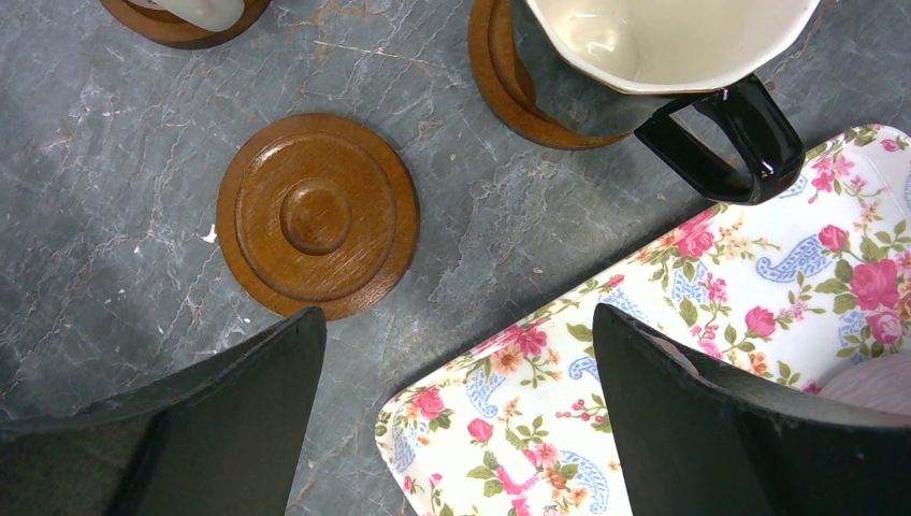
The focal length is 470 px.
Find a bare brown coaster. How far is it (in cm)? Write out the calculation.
Position in the image: (317, 223)
Opposite edges: (217, 204), (418, 227)
Apparent span = sqrt((418 - 217)**2 + (227 - 204)**2) = 202 px
Physical span ~ 11.0 cm
Depth = focal length * physical span / apparent span = 470 * 11.0 / 202 = 25.6 cm
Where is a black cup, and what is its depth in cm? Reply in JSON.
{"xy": [738, 106], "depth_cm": 12.9}
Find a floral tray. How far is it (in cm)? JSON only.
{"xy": [769, 284], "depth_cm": 23.1}
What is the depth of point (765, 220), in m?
0.230
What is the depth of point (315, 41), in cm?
24.9
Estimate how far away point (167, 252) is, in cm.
26.4
